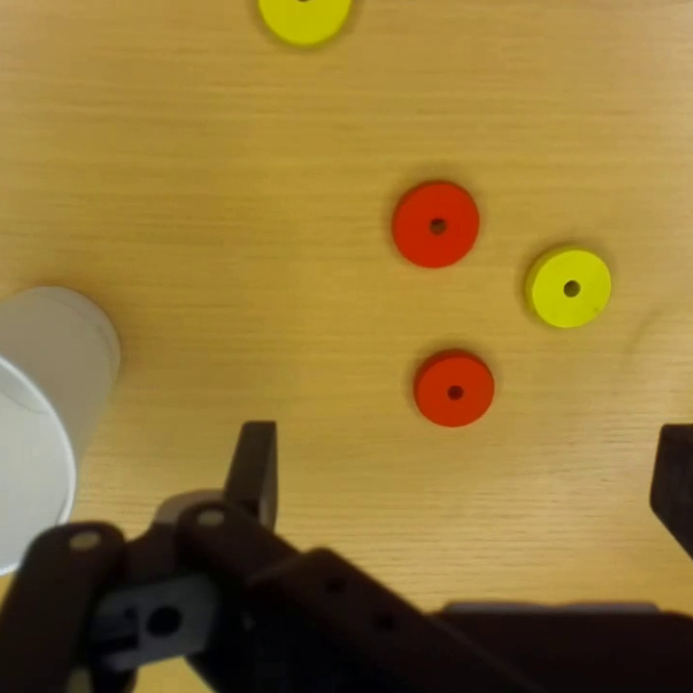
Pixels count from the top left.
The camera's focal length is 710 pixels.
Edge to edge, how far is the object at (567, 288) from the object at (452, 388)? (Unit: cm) About 3.3 centimeters.
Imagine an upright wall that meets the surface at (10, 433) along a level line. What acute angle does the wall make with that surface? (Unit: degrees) About 4 deg.
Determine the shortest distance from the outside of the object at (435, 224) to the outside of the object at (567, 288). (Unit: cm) About 3.0 centimeters.
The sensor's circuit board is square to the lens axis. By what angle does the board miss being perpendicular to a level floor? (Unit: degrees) About 70 deg.
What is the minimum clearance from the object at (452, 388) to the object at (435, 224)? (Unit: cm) About 4.2 centimeters.
